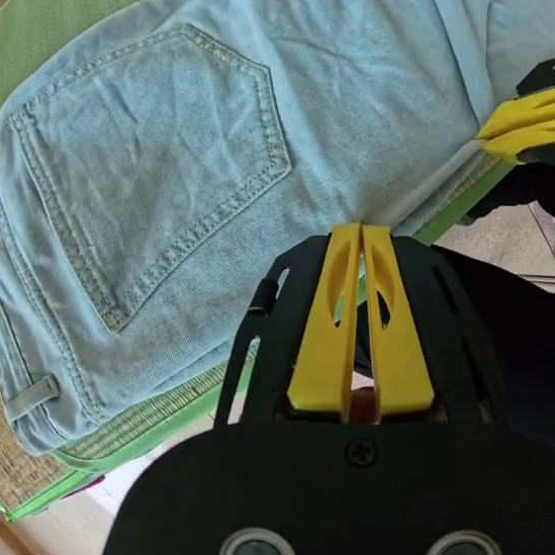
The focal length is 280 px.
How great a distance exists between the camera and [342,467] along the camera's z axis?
1.95 inches

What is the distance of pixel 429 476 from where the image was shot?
0.043m

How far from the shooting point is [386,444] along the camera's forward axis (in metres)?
0.050

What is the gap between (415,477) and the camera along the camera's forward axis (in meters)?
0.044

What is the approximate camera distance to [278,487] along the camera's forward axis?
4.9cm

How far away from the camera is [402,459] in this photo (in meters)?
0.047
